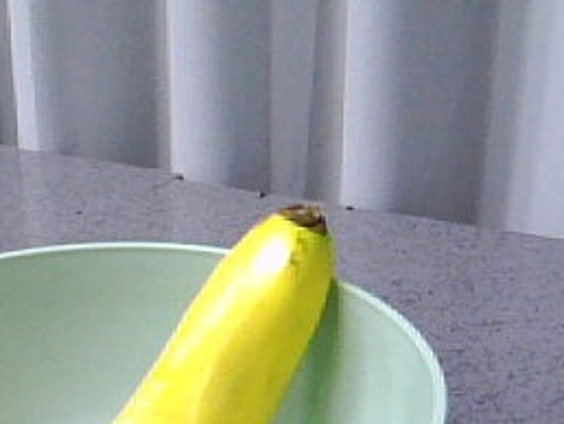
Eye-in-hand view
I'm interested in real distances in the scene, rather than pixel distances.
Pixel column 22, row 291 is how far from pixel column 488, row 342? Tell me briefly.

Just about 9.8 in.

How far is it from pixel column 313, row 289 over to pixel column 3, row 147? Tell me briefly.

Looks like 21.2 in.

If you measured straight from pixel column 396, row 38 to pixel column 84, row 248 with a ruler, what would you get? Tell me briefly.

Best guess: 13.5 in.

What is the distance between the camera and pixel column 396, row 38? Tell me briefly.

The depth is 26.5 in.

How far off is pixel column 84, row 248 from whoever took this picture? Tell me briefly.

It's 15.2 in away.

what depth is pixel column 313, row 289 at
Tell me briefly.

It's about 13.6 in away.

Along the viewing direction, how far away is pixel column 488, row 342? Tell me briefly.

20.8 in from the camera.

